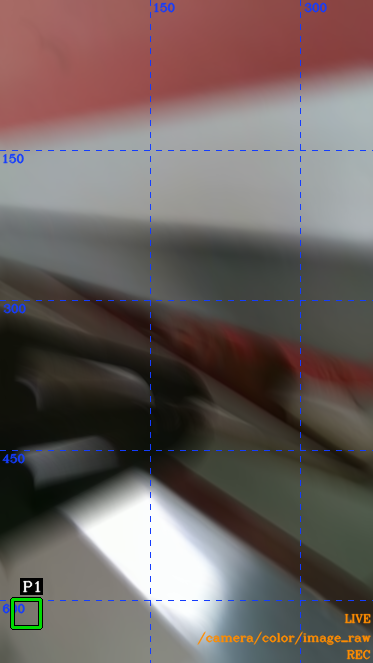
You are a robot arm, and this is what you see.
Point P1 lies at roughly 1.071 m from the camera.
